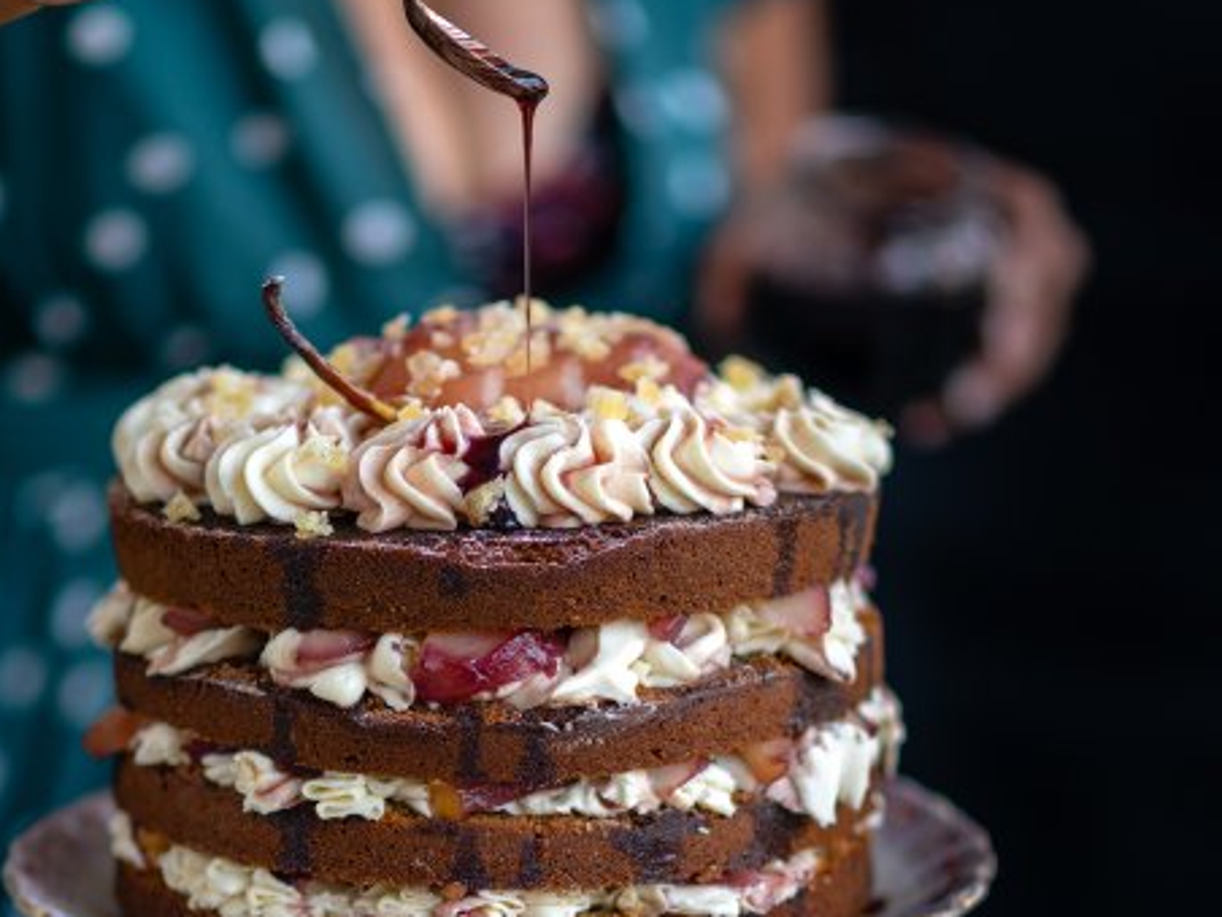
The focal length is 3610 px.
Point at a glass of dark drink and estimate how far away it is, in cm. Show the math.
Position in the image: (871, 261)
Edges: (839, 396), (907, 128)
Span in pixels = √((907 − 839)² + (396 − 128)²) = 276 px
True span ≈ 9.1 cm
Depth = focal length × true span ÷ span in pixels = 3610 × 9.1 ÷ 276 = 119.0 cm
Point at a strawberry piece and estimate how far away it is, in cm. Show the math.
Position in the image: (479, 664)
Edges: (412, 674), (560, 647)
Span in pixels = √((560 − 412)² + (674 − 647)²) = 150 px
True span ≈ 3.2 cm
Depth = focal length × true span ÷ span in pixels = 3610 × 3.2 ÷ 150 = 77.0 cm
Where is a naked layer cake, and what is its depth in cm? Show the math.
Position in the image: (493, 661)
Edges: (120, 677), (877, 639)
Span in pixels = √((877 − 120)² + (677 − 639)²) = 758 px
True span ≈ 16.6 cm
Depth = focal length × true span ÷ span in pixels = 3610 × 16.6 ÷ 758 = 79.1 cm
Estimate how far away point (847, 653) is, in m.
0.810
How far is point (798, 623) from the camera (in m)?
0.801
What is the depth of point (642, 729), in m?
0.781
